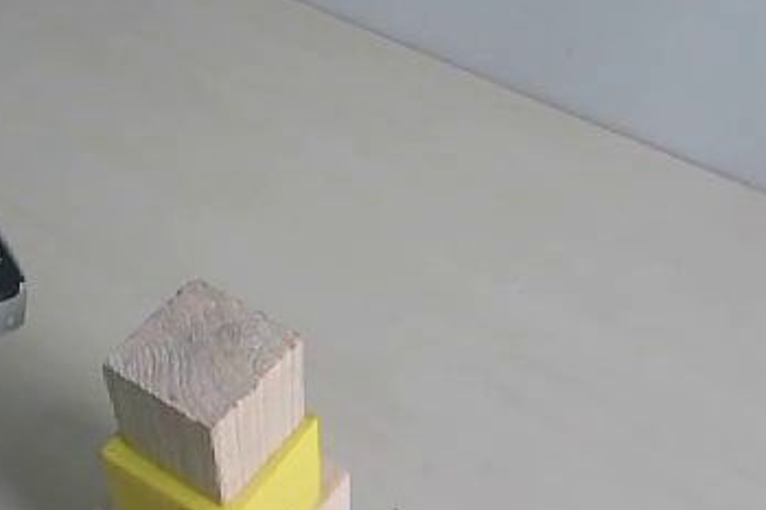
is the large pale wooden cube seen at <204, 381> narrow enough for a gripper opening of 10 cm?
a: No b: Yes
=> b
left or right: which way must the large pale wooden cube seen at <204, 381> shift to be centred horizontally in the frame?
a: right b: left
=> a
